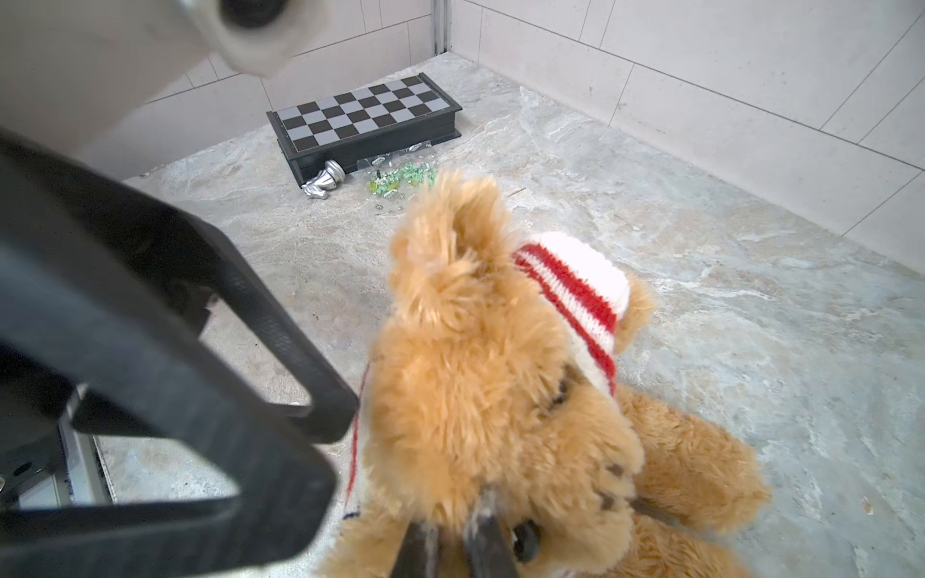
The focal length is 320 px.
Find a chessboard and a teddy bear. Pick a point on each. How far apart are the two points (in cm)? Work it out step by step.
Chessboard: at (371, 121), depth ≈ 44.9 cm
Teddy bear: at (499, 410), depth ≈ 8.3 cm
Difference across the image ≈ 29.3 cm
Depth difference = 44.9 − 8.3 = 36.6 cm
Total distance = √(difference across the image² + depth difference²) = √(29.3² + 36.6²) = 46.9 cm
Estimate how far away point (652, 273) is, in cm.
35.7
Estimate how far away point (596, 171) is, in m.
0.454
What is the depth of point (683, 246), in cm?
37.8
